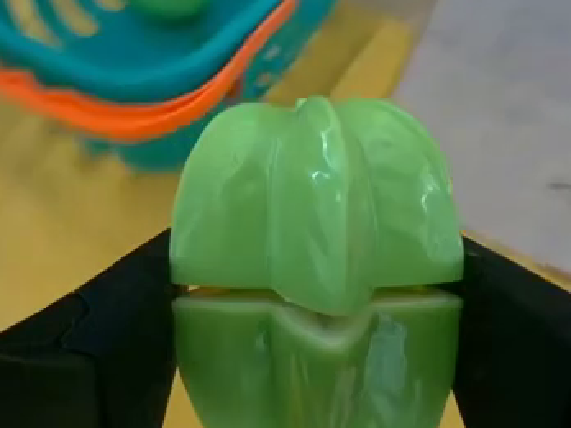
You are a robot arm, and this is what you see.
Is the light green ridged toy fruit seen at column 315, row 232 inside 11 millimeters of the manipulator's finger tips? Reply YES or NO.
NO
